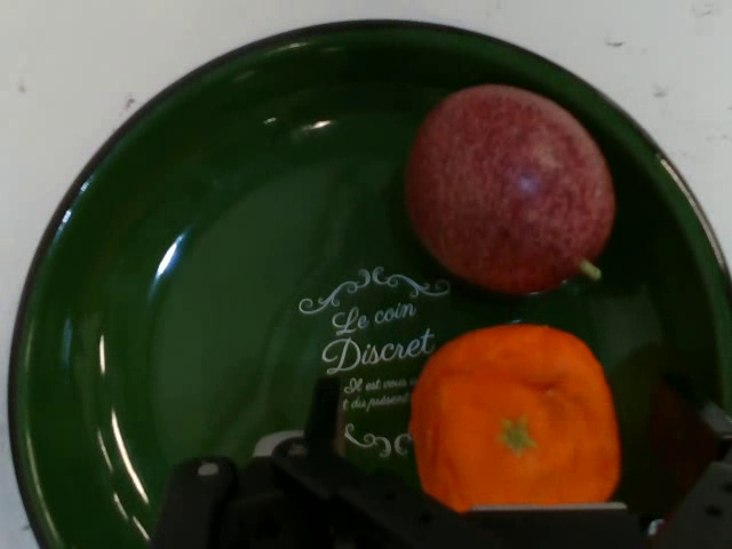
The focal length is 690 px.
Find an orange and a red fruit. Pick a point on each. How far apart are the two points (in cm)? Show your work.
Orange: pixel (515, 419), depth ≈ 18.3 cm
Red fruit: pixel (510, 189), depth ≈ 19.1 cm
Gap across the image ≈ 6.2 cm
Depth gap = 19.1 - 18.3 = 0.8 cm
Straight-line distance = √(gap across the image² + depth gap²) = √(6.2² + 0.8²) = 6.3 cm
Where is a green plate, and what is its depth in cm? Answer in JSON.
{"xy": [205, 287], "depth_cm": 25.1}
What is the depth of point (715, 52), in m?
0.252
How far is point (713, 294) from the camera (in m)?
0.205
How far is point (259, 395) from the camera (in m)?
0.241
